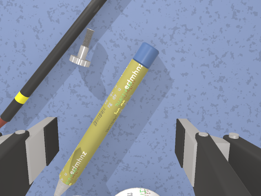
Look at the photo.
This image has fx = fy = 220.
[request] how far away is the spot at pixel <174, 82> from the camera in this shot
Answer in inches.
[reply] 6.5
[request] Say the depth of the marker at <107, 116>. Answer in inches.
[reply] 6.2
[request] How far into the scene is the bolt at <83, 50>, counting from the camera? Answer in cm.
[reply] 15.2
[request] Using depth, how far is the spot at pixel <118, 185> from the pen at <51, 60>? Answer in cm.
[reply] 11.2
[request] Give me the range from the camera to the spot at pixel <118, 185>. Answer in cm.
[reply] 18.2
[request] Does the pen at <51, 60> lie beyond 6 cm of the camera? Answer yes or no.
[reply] Yes.
